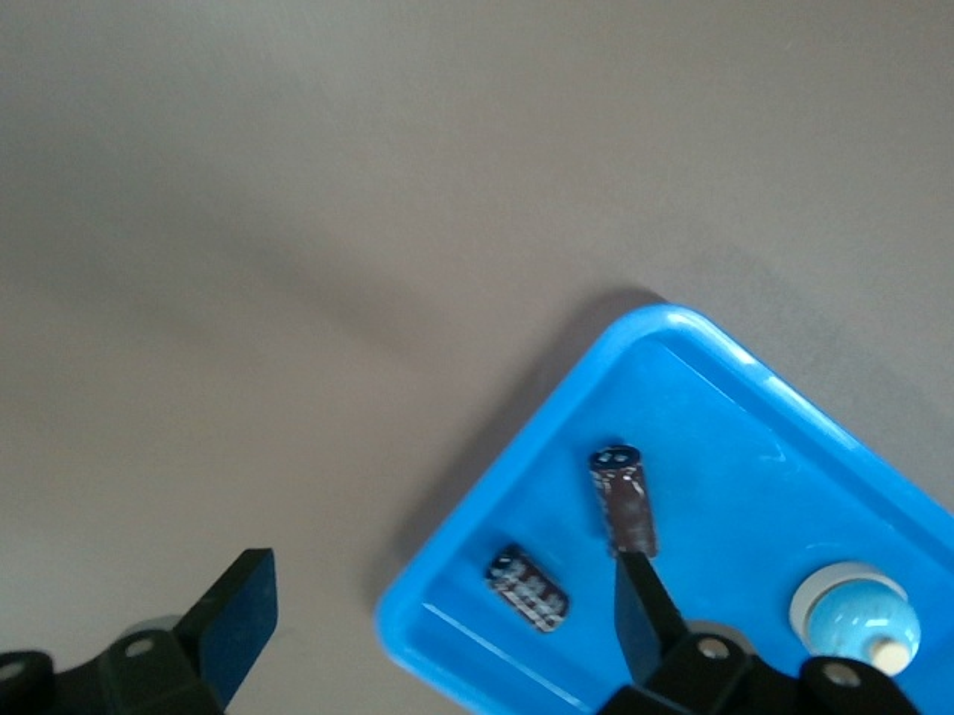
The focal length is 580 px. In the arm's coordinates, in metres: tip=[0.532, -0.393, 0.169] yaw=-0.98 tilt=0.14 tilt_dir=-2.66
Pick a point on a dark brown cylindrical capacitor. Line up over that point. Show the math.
Dark brown cylindrical capacitor: at (614, 468)
Going straight down, the gripper lands at: (467, 404)
Error right in the image ≈ 0.078 m
Error up in the image ≈ -0.029 m
Image right, in the arm's axes = (cos(yaw), sin(yaw)) = (cos(-0.98), sin(-0.98)) = (0.557, -0.830)
Image up, in the arm's axes = (-sin(yaw), cos(yaw)) = (0.830, 0.557)
Move = error right × image right + error up × image up = 0.078 × (0.557, -0.830) + (-0.029) × (0.830, 0.557) = (0.019, -0.081) m
New position = tip + move = (0.532, -0.393) + (0.019, -0.081) = (0.551, -0.474) m
Length of the move = √(0.019² + (-0.081)²) = 0.083 m
Lined up before the move (within 0.02 m)? 0.083 ≥ 0.02, so no
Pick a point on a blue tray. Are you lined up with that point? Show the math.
Blue tray: at (766, 495)
Going straight down, the gripper lands at: (467, 404)
Error right in the image ≈ 0.174 m
Error up in the image ≈ -0.057 m
Image right, in the arm's axes = (cos(yaw), sin(yaw)) = (cos(-0.98), sin(-0.98)) = (0.557, -0.830)
Image up, in the arm's axes = (-sin(yaw), cos(yaw)) = (0.830, 0.557)
Move = error right × image right + error up × image up = 0.174 × (0.557, -0.830) + (-0.057) × (0.830, 0.557) = (0.050, -0.176) m
New position = tip + move = (0.532, -0.393) + (0.050, -0.176) = (0.582, -0.569) m
Length of the move = √(0.050² + (-0.176)²) = 0.183 m
Lined up (within 0.02 m)? 0.183 ≥ 0.02, so no
